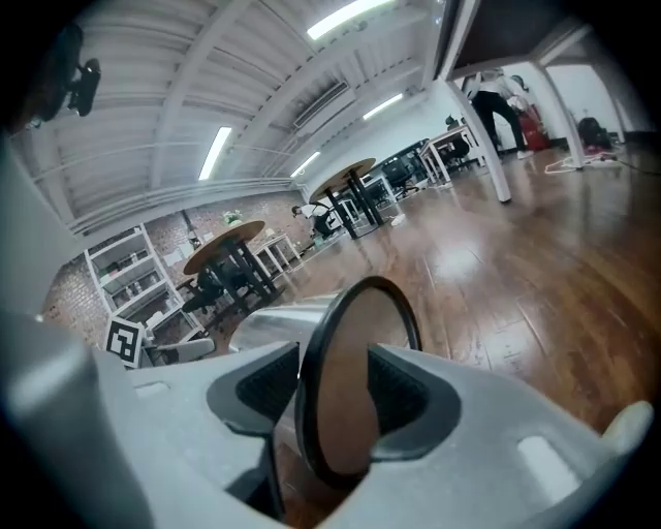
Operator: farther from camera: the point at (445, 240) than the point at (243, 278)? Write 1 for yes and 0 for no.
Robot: 0
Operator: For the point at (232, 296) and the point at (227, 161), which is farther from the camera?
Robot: point at (227, 161)
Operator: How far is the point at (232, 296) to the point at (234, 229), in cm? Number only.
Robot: 75.2
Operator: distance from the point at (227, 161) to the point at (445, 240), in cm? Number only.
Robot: 421.5
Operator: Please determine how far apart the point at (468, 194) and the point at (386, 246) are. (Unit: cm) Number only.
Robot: 84.5
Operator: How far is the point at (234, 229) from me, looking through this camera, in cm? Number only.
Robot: 116.3
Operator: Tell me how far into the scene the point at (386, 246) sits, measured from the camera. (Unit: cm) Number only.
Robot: 101.1
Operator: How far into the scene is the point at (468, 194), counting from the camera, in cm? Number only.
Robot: 94.7
